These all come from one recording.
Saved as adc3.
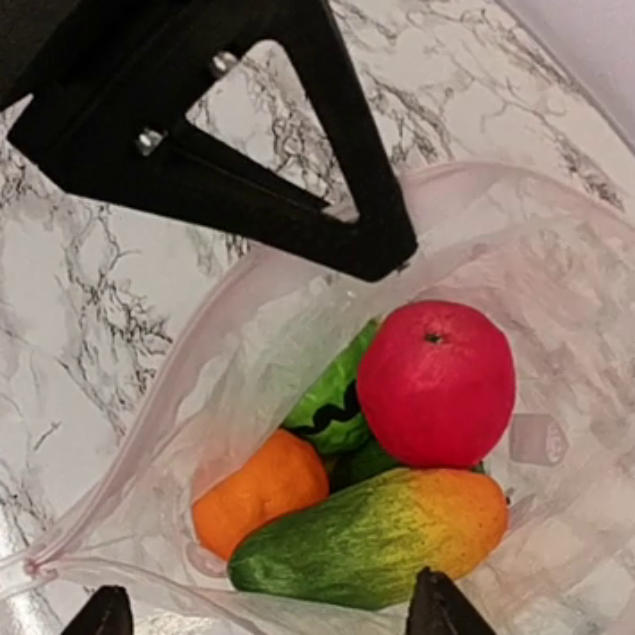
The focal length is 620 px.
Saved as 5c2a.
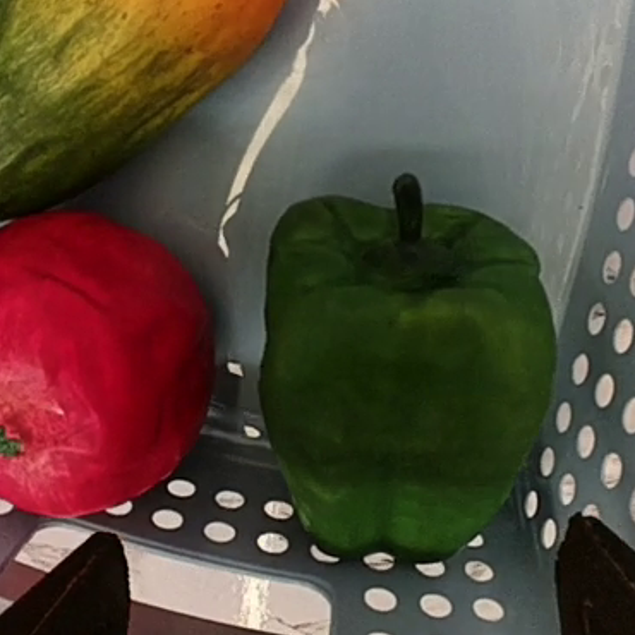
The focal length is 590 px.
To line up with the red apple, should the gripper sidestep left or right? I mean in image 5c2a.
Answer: left
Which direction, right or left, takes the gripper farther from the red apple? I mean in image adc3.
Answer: left
